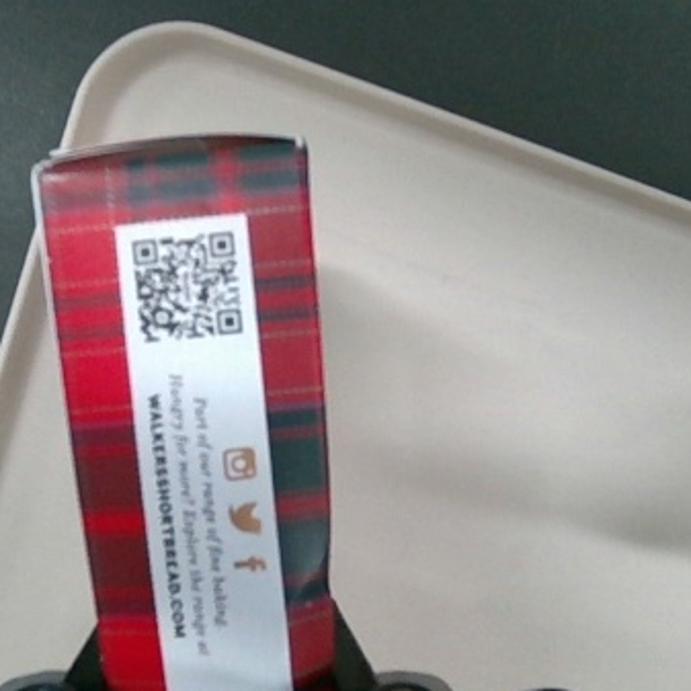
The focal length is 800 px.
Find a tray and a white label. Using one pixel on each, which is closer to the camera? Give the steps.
Tray: pixel (589, 374), depth ≈ 27.8 cm
White label: pixel (183, 267), depth ≈ 10.9 cm
Comparison: 10.9 < 27.8
Closer: white label
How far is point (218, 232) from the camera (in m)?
0.107
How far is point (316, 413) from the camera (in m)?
0.117
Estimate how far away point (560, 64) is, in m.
0.267
